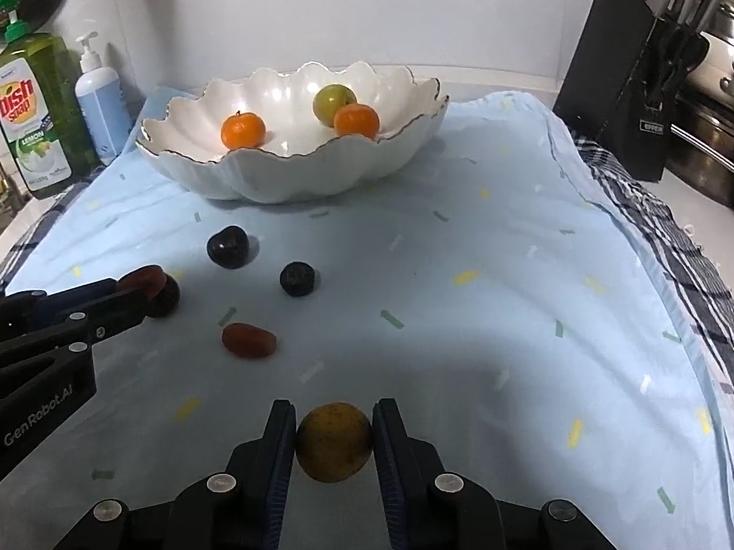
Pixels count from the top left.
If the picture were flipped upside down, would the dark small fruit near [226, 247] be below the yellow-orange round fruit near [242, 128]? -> No
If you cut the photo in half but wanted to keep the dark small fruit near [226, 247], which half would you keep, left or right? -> Left
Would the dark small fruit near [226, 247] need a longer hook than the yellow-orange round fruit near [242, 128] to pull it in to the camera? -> No
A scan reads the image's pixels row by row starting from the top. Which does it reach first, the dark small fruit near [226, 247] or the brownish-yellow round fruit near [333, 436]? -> The dark small fruit
